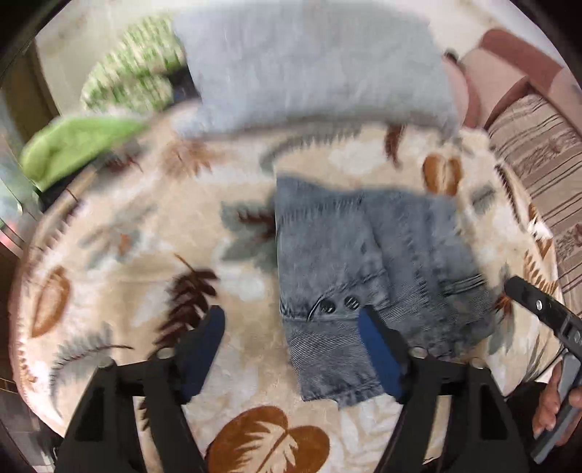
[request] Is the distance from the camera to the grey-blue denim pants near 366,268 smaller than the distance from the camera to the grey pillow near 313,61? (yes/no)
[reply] Yes.
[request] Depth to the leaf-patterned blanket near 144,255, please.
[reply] Roughly 244 mm.
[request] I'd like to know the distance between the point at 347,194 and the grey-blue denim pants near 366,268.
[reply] Roughly 86 mm.
